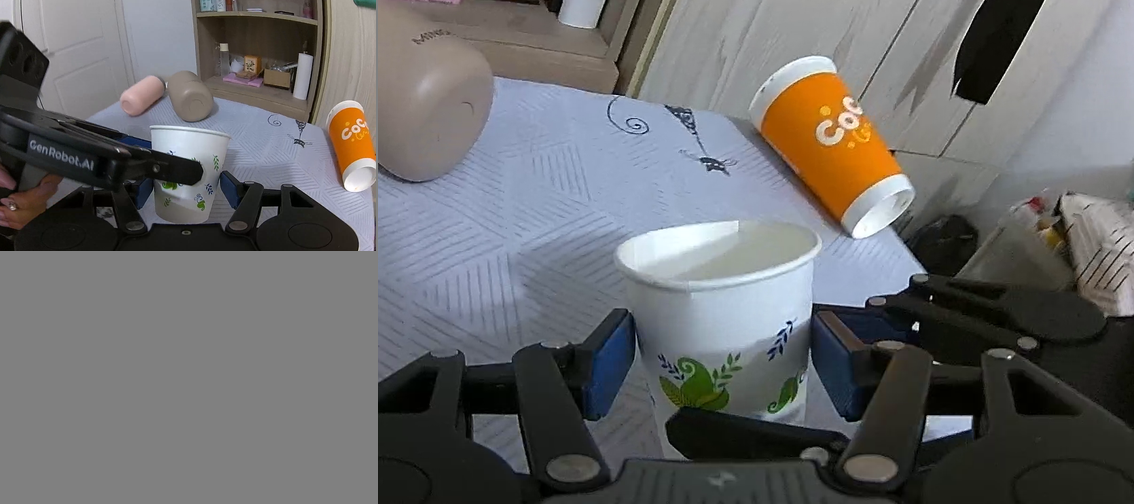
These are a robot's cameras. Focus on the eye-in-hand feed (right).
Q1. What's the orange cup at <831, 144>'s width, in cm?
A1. 7.2 centimetres

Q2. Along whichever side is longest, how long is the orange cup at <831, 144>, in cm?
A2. 15.2 centimetres

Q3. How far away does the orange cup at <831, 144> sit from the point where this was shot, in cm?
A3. 36.9 centimetres

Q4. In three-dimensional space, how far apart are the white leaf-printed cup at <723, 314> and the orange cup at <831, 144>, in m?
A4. 0.269 metres

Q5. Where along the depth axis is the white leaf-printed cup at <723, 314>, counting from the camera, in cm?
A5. 12.4 centimetres

